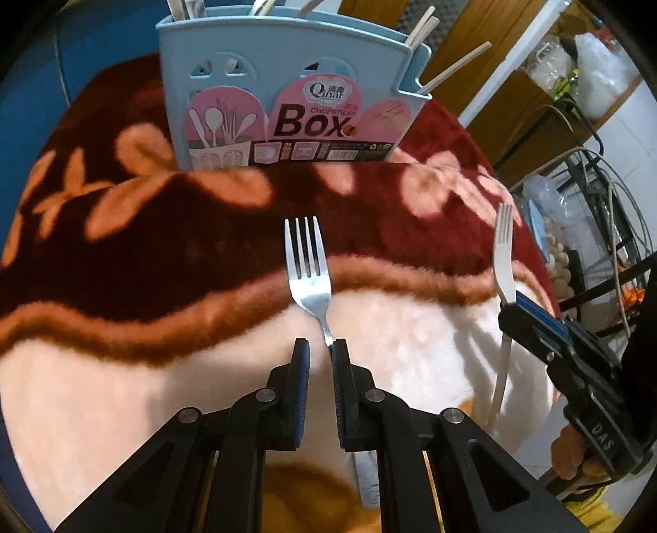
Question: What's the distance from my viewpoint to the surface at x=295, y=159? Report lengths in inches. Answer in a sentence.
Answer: It's about 6.9 inches away.

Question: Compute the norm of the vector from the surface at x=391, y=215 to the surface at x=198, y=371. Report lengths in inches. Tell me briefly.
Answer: Around 6.3 inches.

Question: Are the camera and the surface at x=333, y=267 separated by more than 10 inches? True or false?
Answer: False.

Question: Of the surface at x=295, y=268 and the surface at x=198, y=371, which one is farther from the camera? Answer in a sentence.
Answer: I think the surface at x=295, y=268.

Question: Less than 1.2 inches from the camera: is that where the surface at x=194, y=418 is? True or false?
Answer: False.

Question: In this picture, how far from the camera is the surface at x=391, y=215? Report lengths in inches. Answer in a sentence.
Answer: The surface at x=391, y=215 sits about 7.0 inches away.

